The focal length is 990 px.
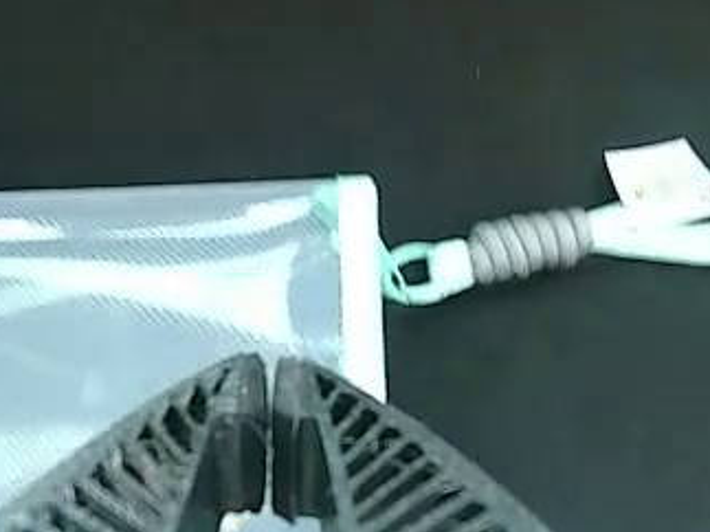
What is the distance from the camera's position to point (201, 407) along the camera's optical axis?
0.128 m

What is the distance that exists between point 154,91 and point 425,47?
9.1 centimetres

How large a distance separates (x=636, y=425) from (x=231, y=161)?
14.9 cm

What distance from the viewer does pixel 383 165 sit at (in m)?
0.319

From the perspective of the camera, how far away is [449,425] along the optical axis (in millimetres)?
300

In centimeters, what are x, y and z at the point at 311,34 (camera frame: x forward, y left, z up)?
(33.0, 1.5, 7.8)

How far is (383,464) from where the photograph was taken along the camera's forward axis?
0.111m

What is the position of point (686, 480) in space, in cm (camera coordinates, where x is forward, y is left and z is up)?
(29.7, -9.8, -6.3)

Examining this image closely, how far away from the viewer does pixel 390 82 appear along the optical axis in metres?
0.326

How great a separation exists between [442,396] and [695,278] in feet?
0.288

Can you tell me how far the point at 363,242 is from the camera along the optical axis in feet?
1.000

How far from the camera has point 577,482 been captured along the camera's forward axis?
0.975 ft

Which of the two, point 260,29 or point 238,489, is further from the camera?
point 260,29

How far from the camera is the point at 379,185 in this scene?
0.318 metres

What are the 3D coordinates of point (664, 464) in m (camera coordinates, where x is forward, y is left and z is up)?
(0.299, -0.092, -0.059)

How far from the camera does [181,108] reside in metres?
0.322

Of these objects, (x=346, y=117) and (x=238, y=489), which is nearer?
(x=238, y=489)

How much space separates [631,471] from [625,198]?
0.276ft

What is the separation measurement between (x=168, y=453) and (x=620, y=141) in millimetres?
242

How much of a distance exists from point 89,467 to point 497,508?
0.148 feet

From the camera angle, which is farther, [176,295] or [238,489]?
[176,295]
